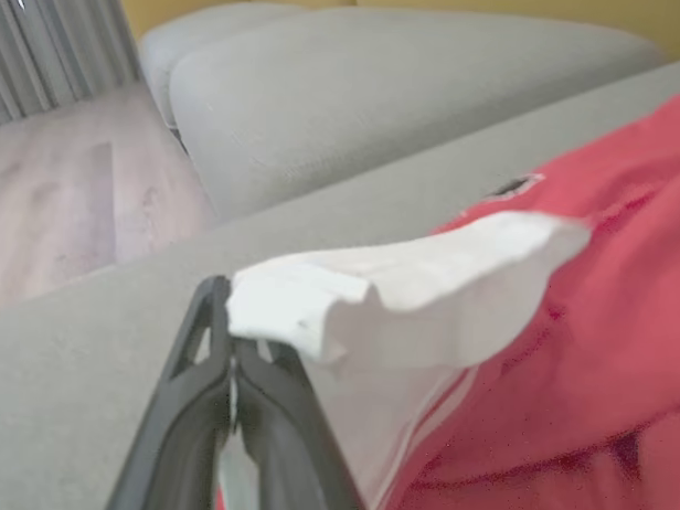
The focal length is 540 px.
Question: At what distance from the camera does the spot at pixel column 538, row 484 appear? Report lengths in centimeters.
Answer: 18 cm

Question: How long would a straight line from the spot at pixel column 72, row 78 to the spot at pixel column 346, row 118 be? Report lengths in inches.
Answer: 125 in

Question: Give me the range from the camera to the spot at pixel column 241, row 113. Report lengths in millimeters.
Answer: 795 mm

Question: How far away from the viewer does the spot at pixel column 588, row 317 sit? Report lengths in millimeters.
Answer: 209 mm

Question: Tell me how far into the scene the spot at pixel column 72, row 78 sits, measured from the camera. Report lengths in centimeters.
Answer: 316 cm

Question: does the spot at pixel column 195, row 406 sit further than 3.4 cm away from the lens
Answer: Yes

